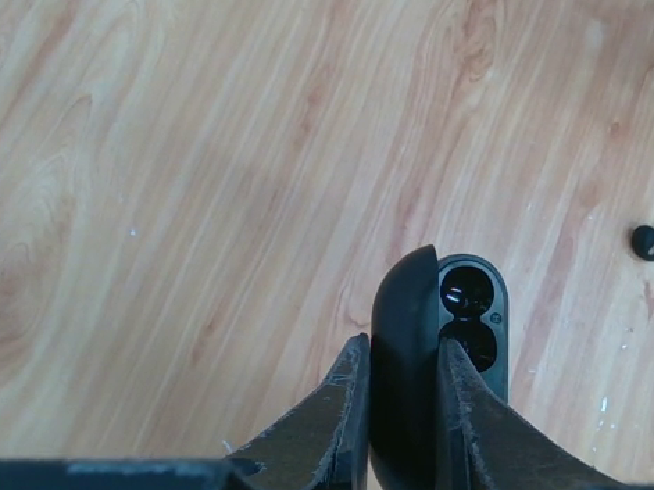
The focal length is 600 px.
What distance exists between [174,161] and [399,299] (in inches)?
9.54

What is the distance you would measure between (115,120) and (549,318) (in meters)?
0.273

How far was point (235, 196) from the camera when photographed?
1.152 ft

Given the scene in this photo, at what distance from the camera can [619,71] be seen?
38.0 centimetres

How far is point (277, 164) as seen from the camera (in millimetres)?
356

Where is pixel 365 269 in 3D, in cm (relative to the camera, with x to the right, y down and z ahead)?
(2.3, 1.5, 34.6)

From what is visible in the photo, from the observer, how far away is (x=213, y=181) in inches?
13.86

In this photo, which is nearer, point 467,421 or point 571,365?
point 467,421

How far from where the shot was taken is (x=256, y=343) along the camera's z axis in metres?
0.336

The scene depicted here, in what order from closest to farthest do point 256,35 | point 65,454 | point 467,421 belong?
point 467,421
point 65,454
point 256,35

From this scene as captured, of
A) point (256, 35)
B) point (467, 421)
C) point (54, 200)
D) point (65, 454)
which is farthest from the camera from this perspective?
point (256, 35)

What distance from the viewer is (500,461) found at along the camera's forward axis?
0.074m

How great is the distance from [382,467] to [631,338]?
27.3 cm

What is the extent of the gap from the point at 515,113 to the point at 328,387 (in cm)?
30.8

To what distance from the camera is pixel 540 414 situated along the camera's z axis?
0.335 metres

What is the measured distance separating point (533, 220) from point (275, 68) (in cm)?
17.9

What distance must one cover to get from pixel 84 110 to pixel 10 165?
0.048 metres

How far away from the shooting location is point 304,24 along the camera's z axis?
14.70 inches

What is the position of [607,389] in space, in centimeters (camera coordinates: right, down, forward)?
(16.9, 8.7, 33.9)

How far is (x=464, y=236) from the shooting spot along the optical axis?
35.3cm

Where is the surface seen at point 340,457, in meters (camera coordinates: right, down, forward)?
(0.002, 0.029, 0.080)

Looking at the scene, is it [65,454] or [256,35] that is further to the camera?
[256,35]

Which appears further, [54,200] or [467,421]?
[54,200]
